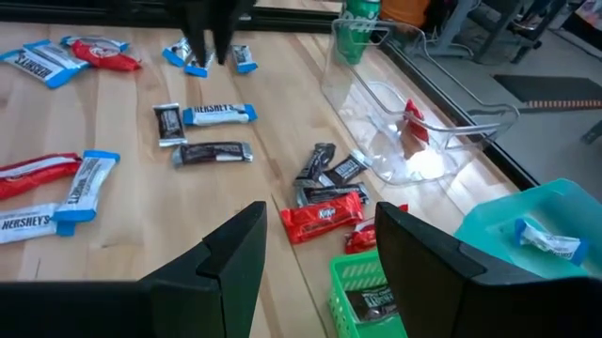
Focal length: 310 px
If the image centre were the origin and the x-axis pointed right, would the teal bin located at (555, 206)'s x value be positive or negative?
positive
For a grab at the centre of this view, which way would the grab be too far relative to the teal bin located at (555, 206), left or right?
left
